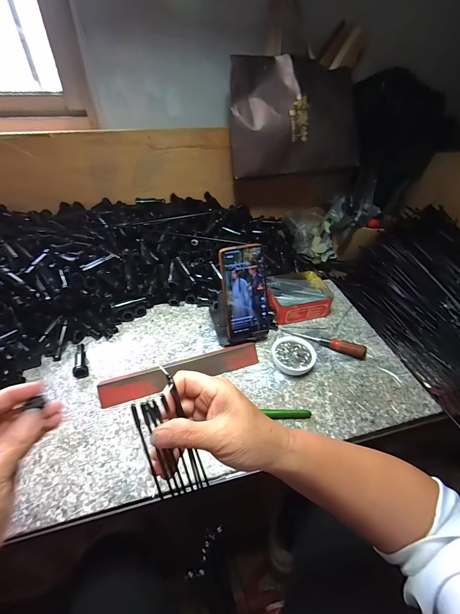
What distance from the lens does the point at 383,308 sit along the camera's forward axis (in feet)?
2.128

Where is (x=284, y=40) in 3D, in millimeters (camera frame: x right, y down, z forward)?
(120, -583, 637)

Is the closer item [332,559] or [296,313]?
[332,559]

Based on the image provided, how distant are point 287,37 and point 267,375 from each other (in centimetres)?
71.8

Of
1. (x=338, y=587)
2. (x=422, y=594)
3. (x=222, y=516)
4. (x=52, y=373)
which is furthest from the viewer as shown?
(x=222, y=516)

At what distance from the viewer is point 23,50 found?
681 millimetres

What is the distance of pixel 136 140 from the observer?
633mm

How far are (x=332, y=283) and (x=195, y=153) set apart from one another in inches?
17.77

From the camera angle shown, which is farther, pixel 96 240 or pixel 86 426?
pixel 96 240

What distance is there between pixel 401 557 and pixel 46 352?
0.565 metres

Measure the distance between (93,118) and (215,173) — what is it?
30.4 cm

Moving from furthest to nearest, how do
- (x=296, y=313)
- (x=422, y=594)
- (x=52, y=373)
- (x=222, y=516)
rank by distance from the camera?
(x=222, y=516)
(x=296, y=313)
(x=52, y=373)
(x=422, y=594)

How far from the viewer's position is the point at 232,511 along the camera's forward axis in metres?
0.889

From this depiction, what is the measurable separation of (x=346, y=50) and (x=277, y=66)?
0.211 m

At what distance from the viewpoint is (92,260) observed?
1.867ft

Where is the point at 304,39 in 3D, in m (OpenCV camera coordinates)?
(0.157, -0.569, 0.617)

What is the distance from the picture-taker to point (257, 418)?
0.833 feet

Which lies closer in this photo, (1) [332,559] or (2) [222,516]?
(1) [332,559]

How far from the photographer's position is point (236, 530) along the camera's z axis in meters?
0.867

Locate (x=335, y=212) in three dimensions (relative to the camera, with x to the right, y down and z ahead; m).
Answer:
(0.282, -0.252, 0.774)

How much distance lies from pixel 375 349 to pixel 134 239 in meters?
0.548

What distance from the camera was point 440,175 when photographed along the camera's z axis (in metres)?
0.780

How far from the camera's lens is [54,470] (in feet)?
1.242
